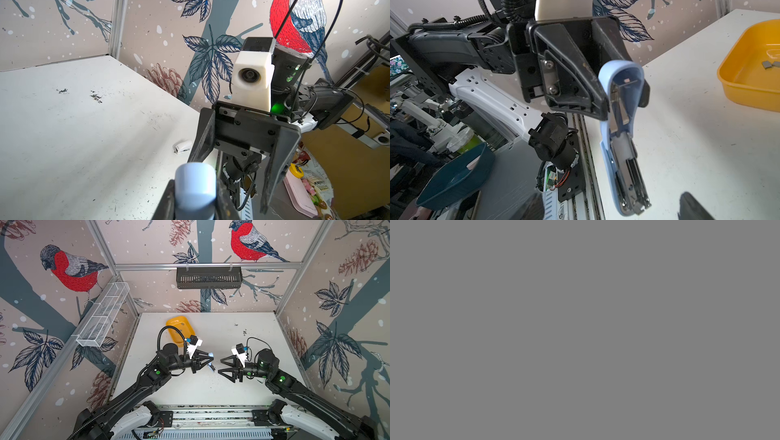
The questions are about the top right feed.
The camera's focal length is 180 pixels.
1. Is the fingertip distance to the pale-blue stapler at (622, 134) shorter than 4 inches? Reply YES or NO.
YES
